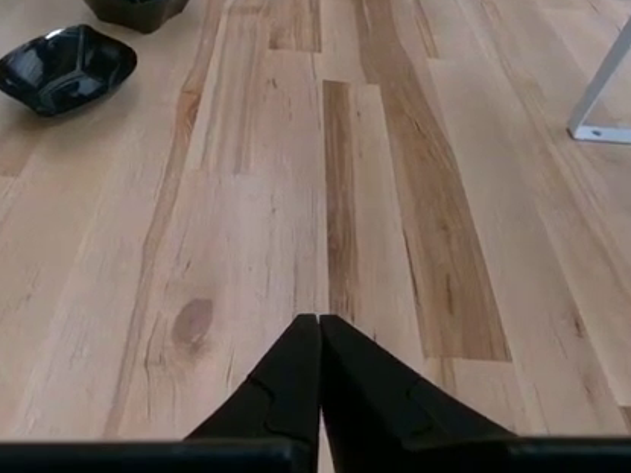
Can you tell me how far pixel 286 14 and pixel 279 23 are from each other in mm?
19

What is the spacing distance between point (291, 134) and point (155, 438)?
0.21 metres

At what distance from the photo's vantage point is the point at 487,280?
0.27 m

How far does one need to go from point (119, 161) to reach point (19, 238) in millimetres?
76

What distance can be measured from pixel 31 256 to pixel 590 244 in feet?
1.03

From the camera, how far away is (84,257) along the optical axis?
0.809 feet

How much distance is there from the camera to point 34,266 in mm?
239

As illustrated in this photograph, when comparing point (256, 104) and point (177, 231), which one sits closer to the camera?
point (177, 231)

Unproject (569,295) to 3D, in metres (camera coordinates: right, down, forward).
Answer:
(0.136, 0.032, 0.275)

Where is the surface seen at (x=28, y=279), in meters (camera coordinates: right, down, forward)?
(-0.144, 0.021, 0.234)

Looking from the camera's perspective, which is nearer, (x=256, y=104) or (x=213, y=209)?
(x=213, y=209)

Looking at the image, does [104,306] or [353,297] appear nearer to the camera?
[104,306]

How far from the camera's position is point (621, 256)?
299mm

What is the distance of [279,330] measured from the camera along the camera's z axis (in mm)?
236

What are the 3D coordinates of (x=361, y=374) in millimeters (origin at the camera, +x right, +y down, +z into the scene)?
(7, 21, 75)

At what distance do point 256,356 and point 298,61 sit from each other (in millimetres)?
261

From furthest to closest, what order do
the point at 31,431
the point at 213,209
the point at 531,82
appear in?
1. the point at 531,82
2. the point at 213,209
3. the point at 31,431

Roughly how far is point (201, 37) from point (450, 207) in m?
0.25

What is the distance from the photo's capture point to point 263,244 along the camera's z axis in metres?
0.27

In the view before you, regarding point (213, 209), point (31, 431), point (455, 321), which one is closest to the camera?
point (31, 431)

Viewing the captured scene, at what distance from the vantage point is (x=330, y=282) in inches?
10.20

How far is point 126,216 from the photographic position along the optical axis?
0.883 feet

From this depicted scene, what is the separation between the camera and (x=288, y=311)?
0.799 feet
